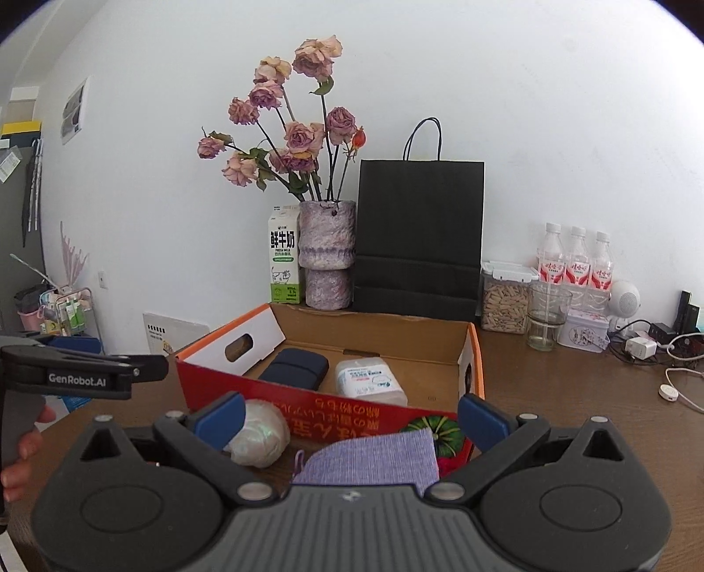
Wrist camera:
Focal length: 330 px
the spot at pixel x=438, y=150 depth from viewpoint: 60.2 centimetres
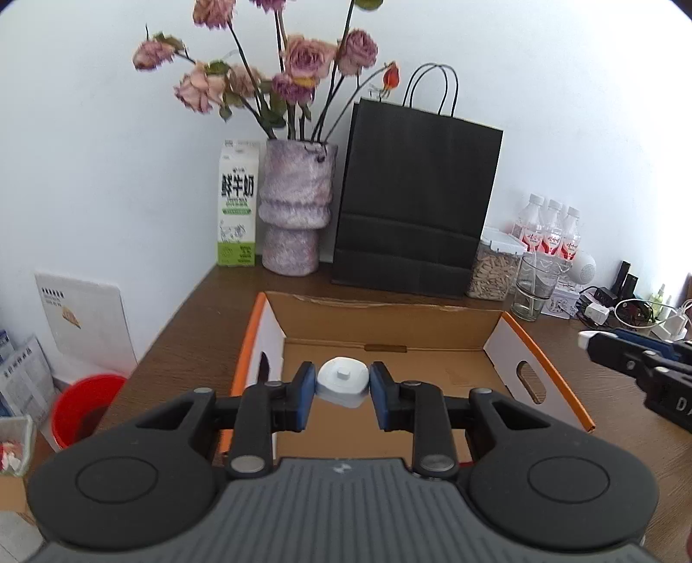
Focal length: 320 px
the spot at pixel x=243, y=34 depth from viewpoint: 47.1 centimetres
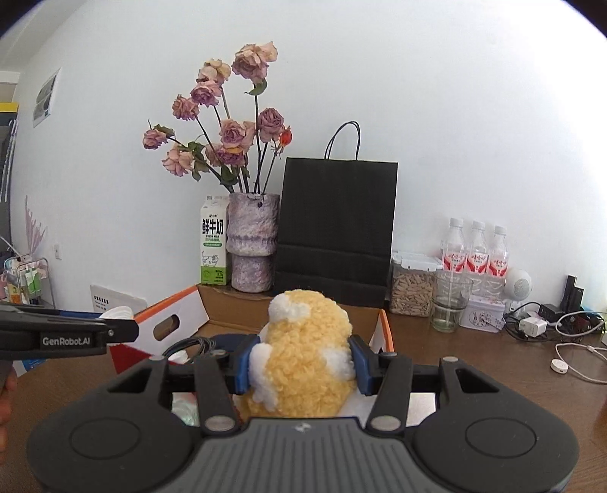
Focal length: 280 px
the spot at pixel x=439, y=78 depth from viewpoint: 53.6 centimetres
